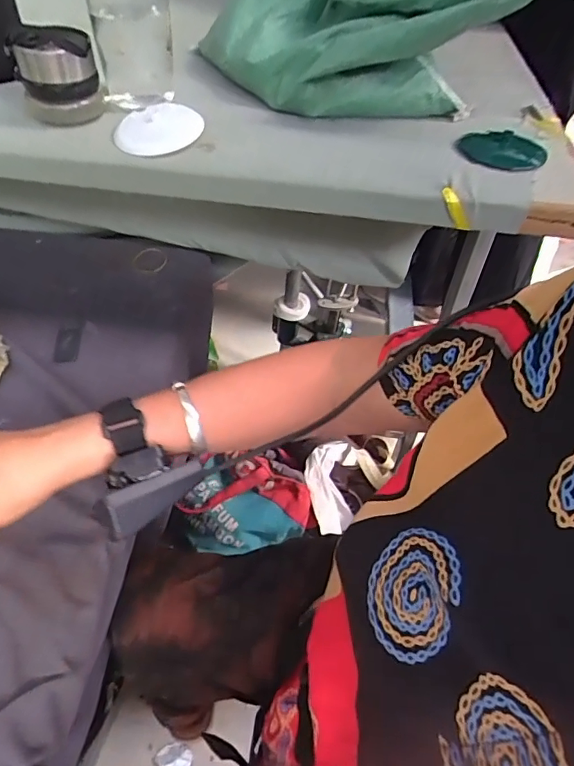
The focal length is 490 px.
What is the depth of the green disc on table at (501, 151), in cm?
45.6
